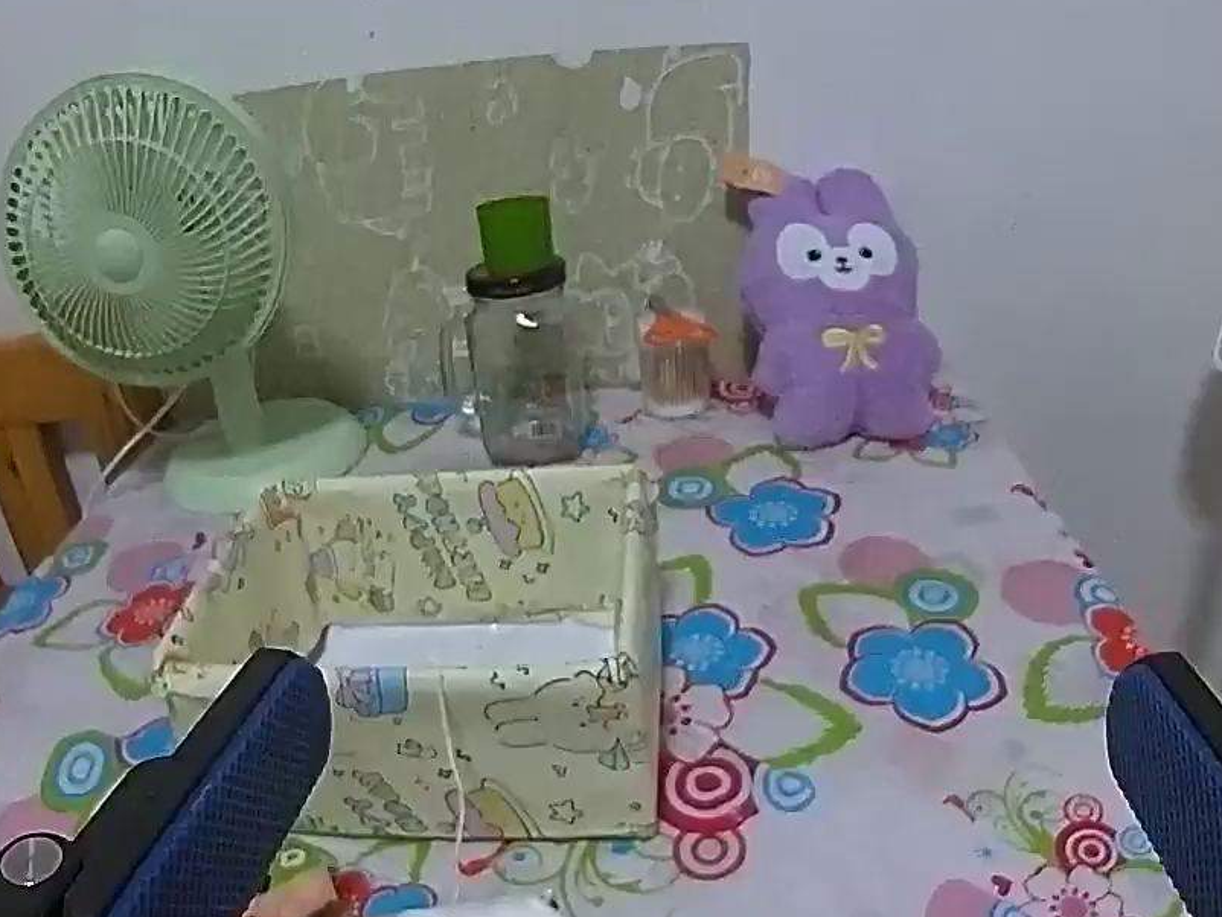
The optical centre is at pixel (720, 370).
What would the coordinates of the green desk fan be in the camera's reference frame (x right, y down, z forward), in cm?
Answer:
(-34.7, -11.8, 48.6)
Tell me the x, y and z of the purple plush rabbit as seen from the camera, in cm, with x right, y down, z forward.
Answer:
(8.2, -8.5, 67.4)
